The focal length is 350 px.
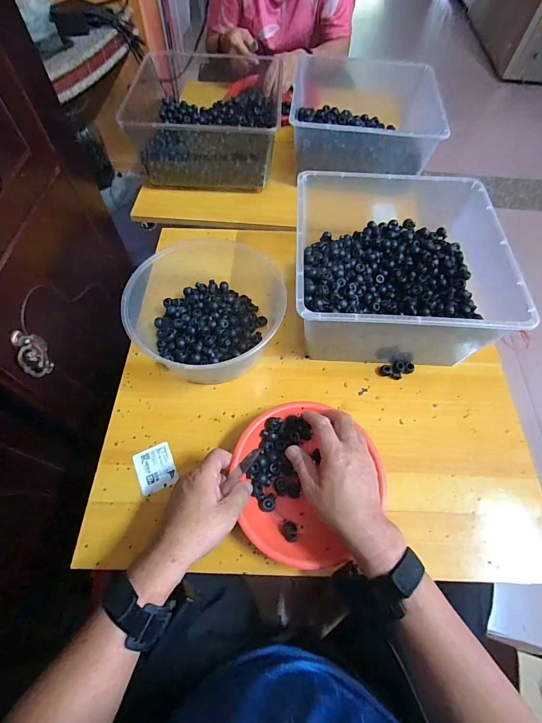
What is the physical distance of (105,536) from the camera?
1.417 ft

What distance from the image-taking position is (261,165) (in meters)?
0.693

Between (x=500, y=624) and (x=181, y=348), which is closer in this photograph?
(x=181, y=348)

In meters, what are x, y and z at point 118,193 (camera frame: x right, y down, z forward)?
(-0.581, -0.640, 1.317)

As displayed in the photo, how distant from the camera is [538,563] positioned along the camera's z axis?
0.423 metres

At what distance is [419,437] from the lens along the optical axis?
0.497 meters

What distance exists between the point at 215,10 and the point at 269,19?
5.73 inches

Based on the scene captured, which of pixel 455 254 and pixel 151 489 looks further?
pixel 455 254

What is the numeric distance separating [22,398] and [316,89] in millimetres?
1039

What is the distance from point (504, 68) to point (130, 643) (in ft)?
8.273

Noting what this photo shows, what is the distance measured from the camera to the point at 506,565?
0.420m

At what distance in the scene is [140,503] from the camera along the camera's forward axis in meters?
0.452

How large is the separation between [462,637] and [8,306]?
605 millimetres

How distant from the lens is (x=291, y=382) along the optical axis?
0.536 meters

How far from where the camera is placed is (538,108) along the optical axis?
1659 mm

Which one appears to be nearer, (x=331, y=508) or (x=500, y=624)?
(x=331, y=508)

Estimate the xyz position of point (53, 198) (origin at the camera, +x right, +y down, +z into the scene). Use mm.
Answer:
(-310, -232, 493)

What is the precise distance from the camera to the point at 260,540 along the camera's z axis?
0.409m

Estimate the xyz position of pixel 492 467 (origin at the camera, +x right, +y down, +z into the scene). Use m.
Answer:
(0.303, 0.144, 0.474)

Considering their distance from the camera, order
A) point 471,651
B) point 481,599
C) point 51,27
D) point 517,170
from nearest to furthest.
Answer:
point 471,651
point 481,599
point 51,27
point 517,170

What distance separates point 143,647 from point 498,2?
2953 mm

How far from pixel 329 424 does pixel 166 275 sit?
387 mm

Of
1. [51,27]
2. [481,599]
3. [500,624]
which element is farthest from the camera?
[51,27]
